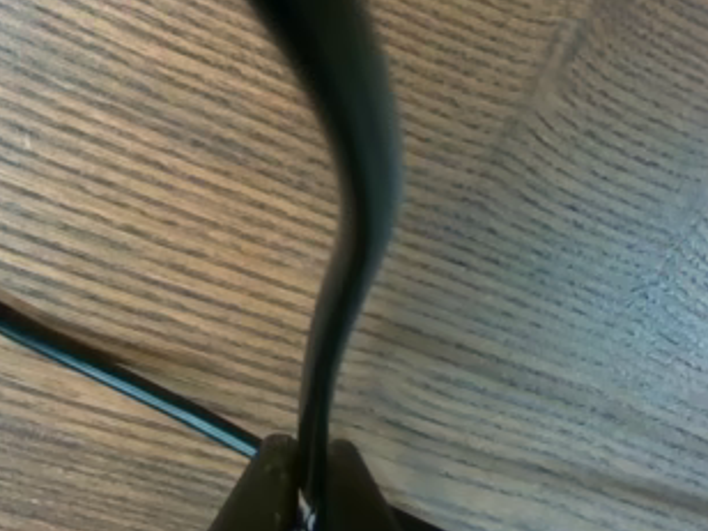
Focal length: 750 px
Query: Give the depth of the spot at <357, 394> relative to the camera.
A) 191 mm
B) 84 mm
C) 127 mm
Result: C
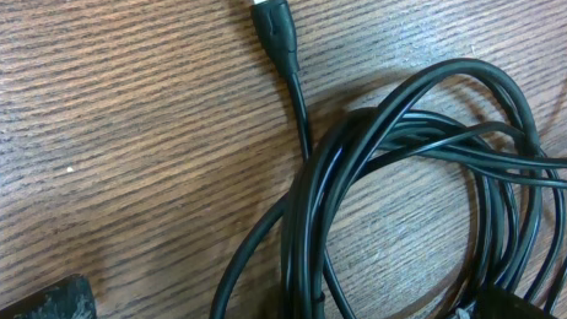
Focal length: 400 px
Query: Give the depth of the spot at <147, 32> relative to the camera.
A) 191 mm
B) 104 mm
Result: B
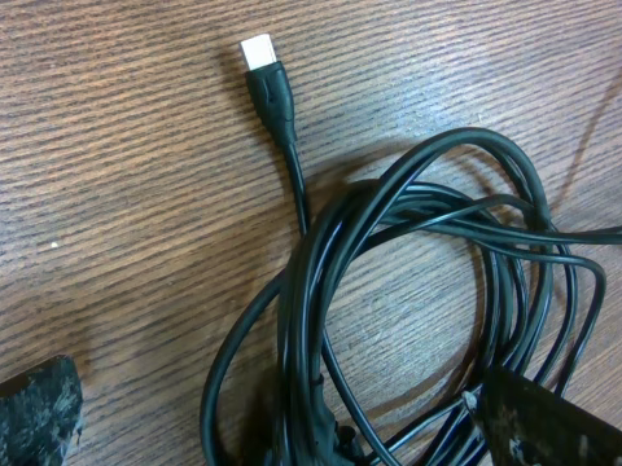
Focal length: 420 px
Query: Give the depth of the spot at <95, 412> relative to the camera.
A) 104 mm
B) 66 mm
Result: A
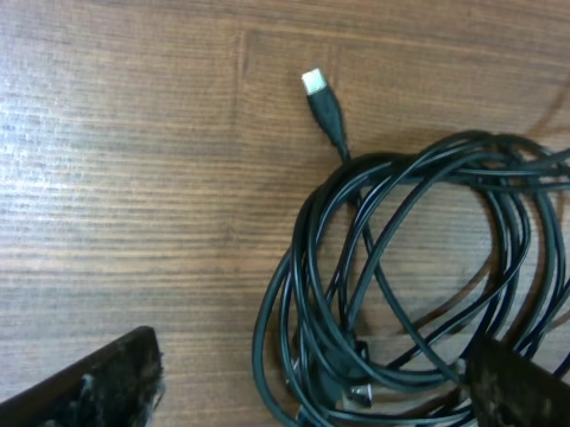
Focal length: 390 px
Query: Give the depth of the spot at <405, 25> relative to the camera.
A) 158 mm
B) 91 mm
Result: A
